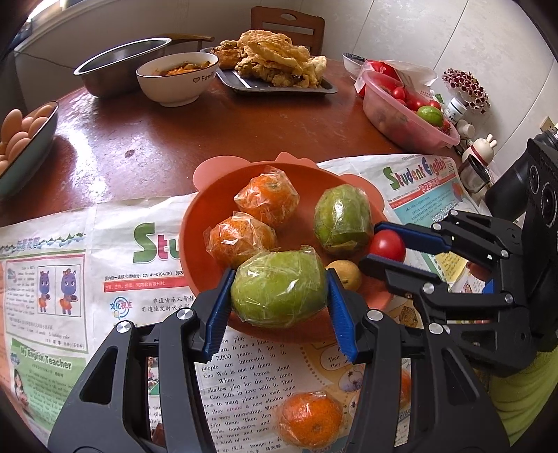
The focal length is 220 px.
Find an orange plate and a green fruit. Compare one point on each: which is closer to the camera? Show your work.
Orange plate: at (219, 178), depth ≈ 14.8 cm
Green fruit: at (278, 288), depth ≈ 9.4 cm
Depths: 9.4 < 14.8
Answer: green fruit
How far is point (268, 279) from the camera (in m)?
0.096
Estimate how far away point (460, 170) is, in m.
0.306
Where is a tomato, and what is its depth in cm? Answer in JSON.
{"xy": [386, 244], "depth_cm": 12.7}
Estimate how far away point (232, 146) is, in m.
0.211
